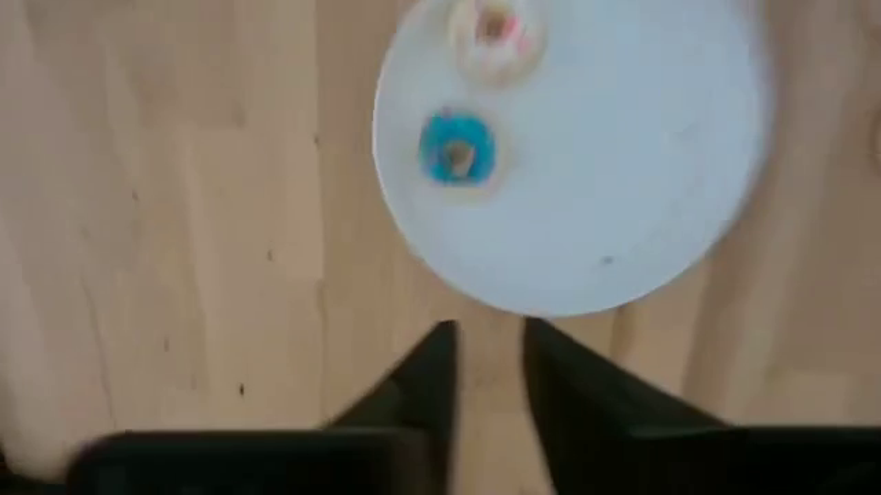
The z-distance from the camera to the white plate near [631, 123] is 25cm.
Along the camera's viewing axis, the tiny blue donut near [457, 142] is 26cm out.
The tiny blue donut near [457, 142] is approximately 4cm in width.
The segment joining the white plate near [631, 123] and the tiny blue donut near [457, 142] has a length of 10cm.
